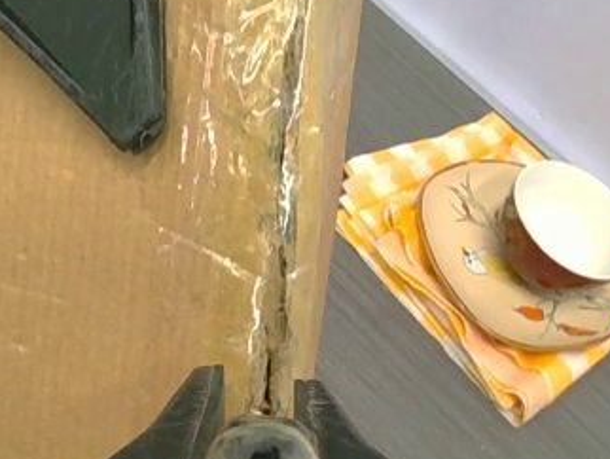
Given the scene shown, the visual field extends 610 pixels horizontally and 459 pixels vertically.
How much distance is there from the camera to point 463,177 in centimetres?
67.8

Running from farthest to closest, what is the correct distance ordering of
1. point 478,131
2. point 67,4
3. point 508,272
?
point 478,131
point 508,272
point 67,4

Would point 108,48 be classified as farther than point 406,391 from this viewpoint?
No

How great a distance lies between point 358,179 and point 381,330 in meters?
0.144

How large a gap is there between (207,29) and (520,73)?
2.187 ft

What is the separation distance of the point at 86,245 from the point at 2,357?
4.0 cm

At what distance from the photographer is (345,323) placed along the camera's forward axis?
0.574 m

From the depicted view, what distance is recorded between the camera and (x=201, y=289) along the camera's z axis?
0.627ft

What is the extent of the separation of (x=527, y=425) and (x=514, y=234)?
0.150 meters

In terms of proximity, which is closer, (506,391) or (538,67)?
(506,391)

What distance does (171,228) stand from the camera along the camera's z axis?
19.2cm

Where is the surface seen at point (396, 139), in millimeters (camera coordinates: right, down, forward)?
(86, -84, 718)

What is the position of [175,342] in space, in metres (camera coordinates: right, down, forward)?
(-0.034, 0.030, 0.193)

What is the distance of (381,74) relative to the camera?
768 millimetres

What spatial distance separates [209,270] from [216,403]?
69 mm

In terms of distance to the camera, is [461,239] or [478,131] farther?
[478,131]

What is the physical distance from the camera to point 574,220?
0.609m

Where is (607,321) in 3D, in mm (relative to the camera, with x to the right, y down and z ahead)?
(252, 78, 626)

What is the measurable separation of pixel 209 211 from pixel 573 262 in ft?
1.474

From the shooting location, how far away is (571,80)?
0.765 meters

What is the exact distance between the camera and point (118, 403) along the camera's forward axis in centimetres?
19.5

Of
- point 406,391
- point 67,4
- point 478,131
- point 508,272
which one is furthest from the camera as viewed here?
point 478,131

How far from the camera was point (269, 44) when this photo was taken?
19.0 cm
